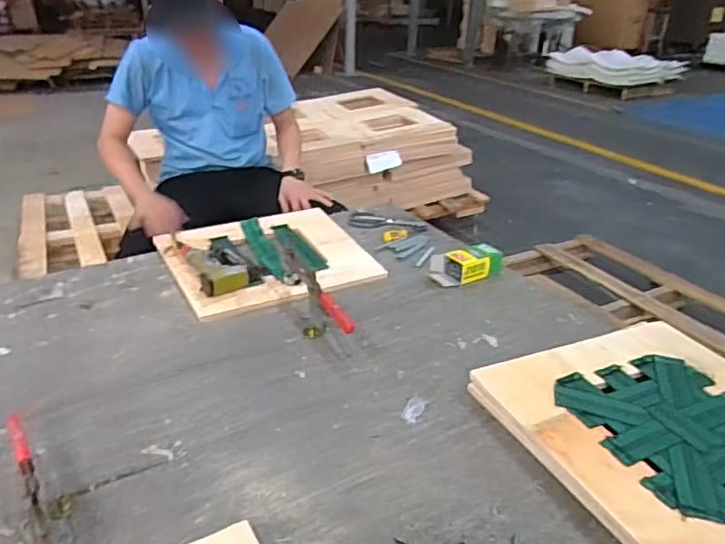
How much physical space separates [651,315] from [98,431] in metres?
1.840

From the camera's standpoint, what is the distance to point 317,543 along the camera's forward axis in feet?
2.231

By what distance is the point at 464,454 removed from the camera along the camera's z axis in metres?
0.807

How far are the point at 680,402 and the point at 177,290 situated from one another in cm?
94.4

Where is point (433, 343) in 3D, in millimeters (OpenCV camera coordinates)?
(131, 131, 1052)

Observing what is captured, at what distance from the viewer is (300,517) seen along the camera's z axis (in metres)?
0.710

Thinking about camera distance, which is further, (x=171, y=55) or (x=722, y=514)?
(x=171, y=55)

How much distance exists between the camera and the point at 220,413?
34.16 inches

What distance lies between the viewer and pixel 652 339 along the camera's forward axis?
98.3 cm

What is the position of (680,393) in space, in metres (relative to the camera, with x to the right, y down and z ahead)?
(0.475, 0.182, 0.855)

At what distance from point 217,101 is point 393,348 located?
1023 mm

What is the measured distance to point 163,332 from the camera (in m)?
1.064

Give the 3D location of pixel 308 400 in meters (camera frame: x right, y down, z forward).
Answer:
(-0.085, 0.202, 0.902)

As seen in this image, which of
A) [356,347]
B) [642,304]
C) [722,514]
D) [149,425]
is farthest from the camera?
[642,304]

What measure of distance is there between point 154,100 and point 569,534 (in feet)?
4.885

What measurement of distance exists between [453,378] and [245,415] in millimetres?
338

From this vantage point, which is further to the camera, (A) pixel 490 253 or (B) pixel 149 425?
(A) pixel 490 253

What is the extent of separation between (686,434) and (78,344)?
3.247ft

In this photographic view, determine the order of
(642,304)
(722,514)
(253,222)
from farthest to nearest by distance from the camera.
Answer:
(642,304) > (253,222) > (722,514)

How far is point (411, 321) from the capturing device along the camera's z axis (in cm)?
112.3

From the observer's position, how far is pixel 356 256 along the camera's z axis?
1313 millimetres

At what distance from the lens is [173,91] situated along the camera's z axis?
162.6 cm

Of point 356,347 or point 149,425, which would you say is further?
point 356,347
